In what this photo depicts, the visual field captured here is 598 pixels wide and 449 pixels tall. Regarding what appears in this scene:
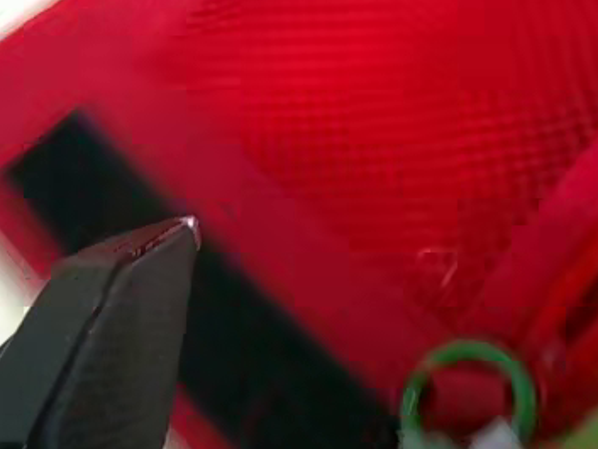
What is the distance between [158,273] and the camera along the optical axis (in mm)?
87

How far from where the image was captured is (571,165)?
0.123 metres

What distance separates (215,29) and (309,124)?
36 mm

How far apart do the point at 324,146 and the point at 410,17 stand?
3.9 cm

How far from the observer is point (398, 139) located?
0.137 metres

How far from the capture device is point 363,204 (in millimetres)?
134

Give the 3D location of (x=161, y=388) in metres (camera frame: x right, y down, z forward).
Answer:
(-0.017, 0.020, 0.085)

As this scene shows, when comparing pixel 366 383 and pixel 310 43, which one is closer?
pixel 366 383

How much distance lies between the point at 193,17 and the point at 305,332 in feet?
0.278

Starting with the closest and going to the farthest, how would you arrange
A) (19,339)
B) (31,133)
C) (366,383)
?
(19,339) → (366,383) → (31,133)

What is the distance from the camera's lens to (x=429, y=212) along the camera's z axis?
0.129m

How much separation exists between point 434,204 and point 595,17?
2.18 inches

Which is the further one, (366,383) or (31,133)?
(31,133)

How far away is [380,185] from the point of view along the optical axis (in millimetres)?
134

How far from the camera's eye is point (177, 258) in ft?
0.310

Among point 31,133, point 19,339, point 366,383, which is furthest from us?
point 31,133

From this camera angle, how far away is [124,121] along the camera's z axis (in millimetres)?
150

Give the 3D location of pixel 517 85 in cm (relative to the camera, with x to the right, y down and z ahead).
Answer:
(4.6, -2.9, 13.4)

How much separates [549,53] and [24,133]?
118 mm

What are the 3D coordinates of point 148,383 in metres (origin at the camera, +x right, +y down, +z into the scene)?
(-0.017, 0.018, 0.080)

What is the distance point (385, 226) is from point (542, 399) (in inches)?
1.70

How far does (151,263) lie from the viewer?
0.277ft
